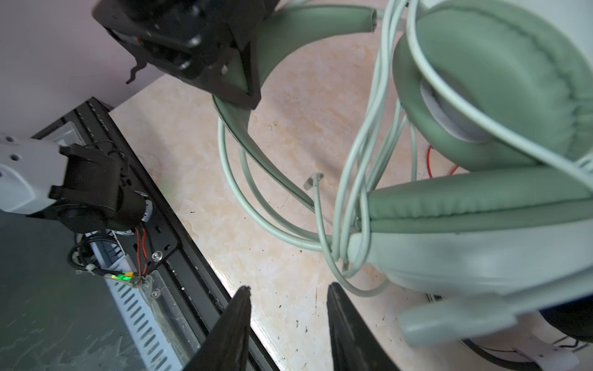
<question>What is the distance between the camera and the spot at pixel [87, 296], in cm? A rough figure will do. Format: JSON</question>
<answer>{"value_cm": 32}</answer>
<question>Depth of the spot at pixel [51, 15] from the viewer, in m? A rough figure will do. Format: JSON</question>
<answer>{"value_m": 0.37}</answer>
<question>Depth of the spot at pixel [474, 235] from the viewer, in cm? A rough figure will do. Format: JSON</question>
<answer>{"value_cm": 8}</answer>
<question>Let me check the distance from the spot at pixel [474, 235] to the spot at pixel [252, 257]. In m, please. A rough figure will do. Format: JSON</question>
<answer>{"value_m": 0.30}</answer>
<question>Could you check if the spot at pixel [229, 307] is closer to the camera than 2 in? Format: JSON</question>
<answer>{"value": false}</answer>
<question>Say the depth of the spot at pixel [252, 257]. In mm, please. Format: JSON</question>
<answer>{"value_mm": 330}</answer>
